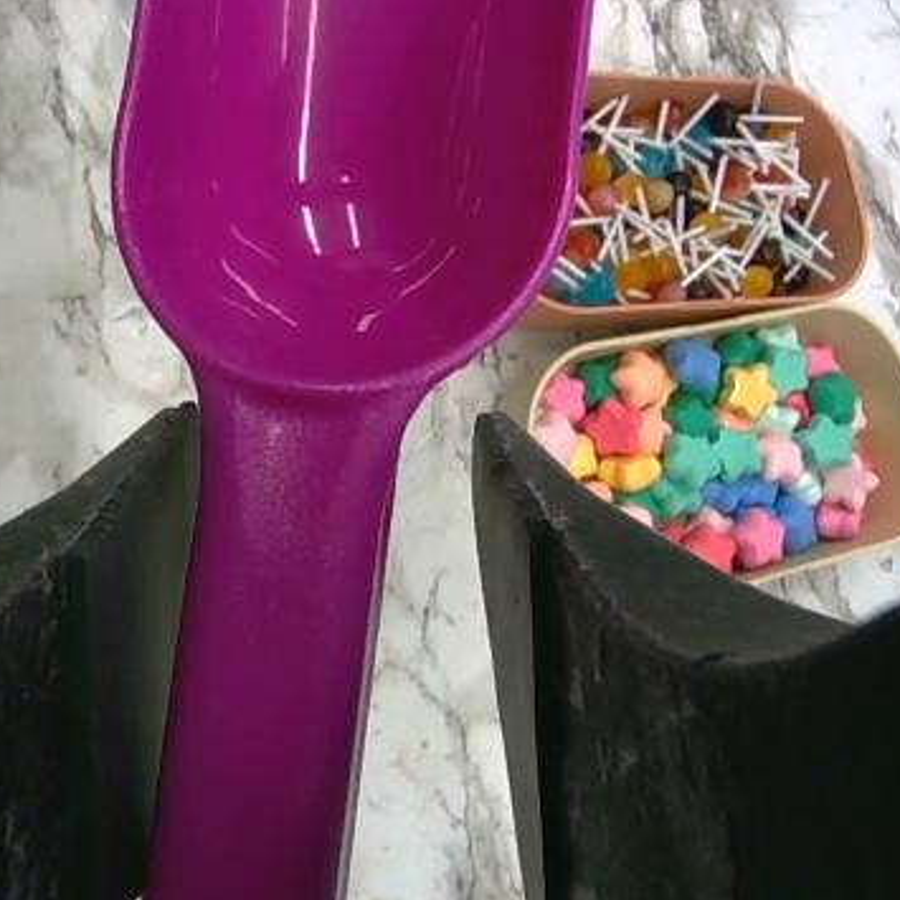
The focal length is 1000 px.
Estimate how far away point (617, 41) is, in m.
0.473
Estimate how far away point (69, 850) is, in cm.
8.6
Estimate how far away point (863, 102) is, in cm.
51.8
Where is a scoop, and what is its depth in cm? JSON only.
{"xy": [346, 160], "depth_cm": 14.2}
